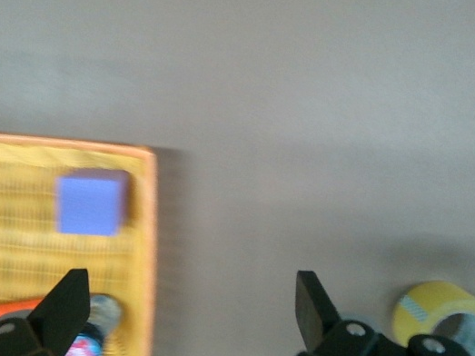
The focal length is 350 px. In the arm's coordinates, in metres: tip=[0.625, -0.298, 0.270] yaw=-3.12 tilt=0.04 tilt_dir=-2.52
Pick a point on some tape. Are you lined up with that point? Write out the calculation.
Tape: at (436, 308)
Where the gripper would land: (199, 194)
Offset right in the image ≈ 0.281 m
Offset up in the image ≈ -0.138 m
Image right, in the arm's axes = (cos(yaw), sin(yaw)) = (cos(-3.12), sin(-3.12)) = (-1.000, -0.022)
Image up, in the arm's axes = (-sin(yaw), cos(yaw)) = (0.022, -1.000)
Move = offset right · image right + offset up · image up = 0.281 · (-1.000, -0.022) + (-0.138) · (0.022, -1.000) = (-0.284, 0.132) m
New position = tip + move = (0.625, -0.298) + (-0.284, 0.132) = (0.341, -0.166) m
Distance to move = √((-0.284)² + 0.132²) = 0.313 m
Lined up (within 0.02 m)? 0.313 ≥ 0.02, so no
